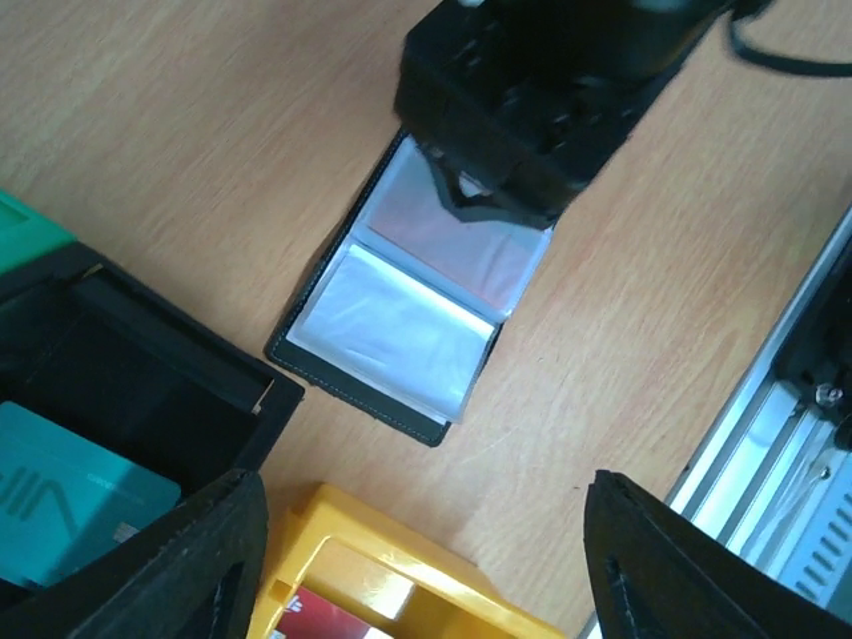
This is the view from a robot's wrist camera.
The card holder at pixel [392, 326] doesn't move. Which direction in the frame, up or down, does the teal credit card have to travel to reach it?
Up

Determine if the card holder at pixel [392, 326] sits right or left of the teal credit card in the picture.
Right

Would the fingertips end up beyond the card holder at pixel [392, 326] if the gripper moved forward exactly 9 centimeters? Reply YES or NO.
NO

